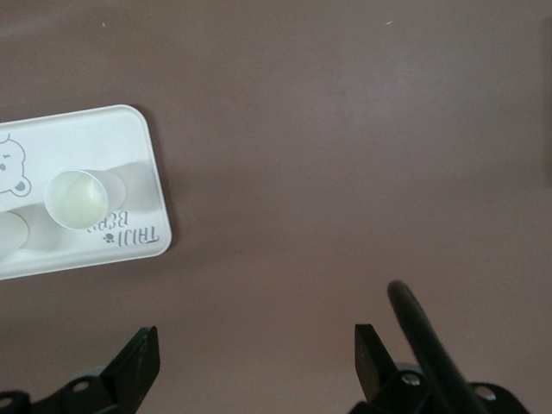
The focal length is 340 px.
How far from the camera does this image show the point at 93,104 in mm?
464

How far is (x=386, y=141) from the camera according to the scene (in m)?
0.48

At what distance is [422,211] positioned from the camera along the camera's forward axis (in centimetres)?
50.5

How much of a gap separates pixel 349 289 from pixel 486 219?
235 mm

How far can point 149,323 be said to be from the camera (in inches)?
21.06

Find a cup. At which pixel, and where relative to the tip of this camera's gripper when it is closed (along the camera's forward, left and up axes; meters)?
(78, 197), offset (0.301, 0.269, 0.076)

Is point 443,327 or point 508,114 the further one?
point 443,327

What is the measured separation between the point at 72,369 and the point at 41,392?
6.9 cm

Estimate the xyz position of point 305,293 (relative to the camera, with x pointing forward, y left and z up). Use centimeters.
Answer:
(52.9, -4.4, -13.5)

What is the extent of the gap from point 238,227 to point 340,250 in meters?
0.16

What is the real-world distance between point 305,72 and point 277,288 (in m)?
0.32

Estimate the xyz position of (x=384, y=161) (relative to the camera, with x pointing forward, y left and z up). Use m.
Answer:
(0.489, -0.156, 0.068)

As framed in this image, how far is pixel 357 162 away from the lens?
19.22 inches

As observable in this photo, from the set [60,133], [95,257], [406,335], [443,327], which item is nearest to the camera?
[406,335]

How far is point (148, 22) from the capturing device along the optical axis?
444mm

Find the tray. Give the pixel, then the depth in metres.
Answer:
(112, 129), 0.468 metres

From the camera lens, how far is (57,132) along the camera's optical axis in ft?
1.54

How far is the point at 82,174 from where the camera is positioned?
462 mm

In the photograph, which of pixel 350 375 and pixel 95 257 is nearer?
pixel 95 257
